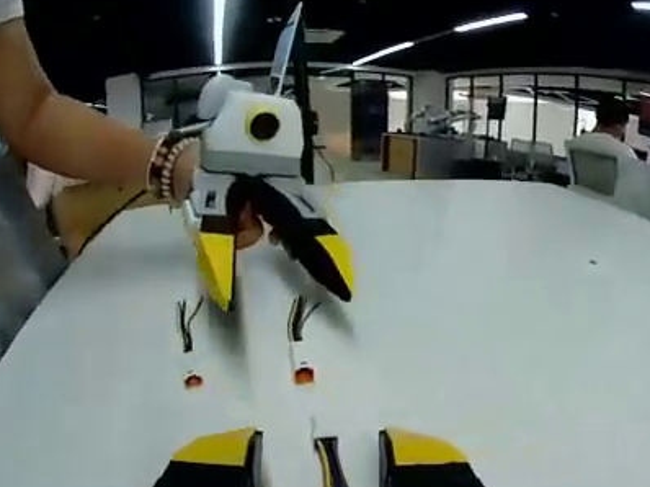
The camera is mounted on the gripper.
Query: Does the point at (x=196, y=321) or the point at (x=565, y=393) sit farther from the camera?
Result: the point at (x=196, y=321)
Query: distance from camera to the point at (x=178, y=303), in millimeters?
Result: 251 mm
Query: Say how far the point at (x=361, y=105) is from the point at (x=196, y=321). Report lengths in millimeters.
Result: 6126 mm
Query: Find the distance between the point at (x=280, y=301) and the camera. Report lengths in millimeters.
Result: 254 mm
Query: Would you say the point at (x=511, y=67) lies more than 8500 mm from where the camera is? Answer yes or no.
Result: no
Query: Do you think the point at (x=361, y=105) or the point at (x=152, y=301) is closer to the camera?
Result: the point at (x=152, y=301)
